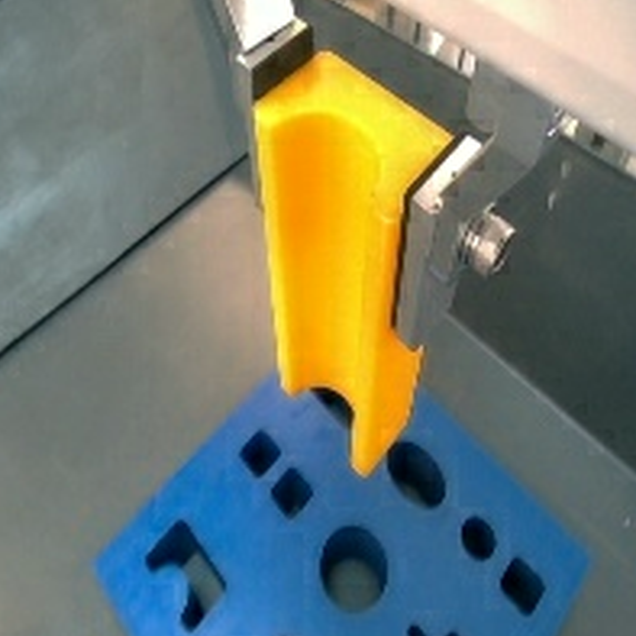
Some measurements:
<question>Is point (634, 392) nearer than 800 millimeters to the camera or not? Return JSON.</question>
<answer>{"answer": true}</answer>
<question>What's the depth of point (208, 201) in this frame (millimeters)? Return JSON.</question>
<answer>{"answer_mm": 567}</answer>
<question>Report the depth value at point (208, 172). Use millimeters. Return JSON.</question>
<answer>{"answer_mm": 580}</answer>
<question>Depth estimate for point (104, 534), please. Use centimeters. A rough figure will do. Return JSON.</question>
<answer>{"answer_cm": 38}</answer>
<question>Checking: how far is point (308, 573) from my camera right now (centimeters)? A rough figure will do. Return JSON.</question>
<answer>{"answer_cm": 32}</answer>
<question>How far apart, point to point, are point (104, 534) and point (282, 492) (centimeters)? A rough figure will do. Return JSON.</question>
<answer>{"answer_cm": 15}</answer>
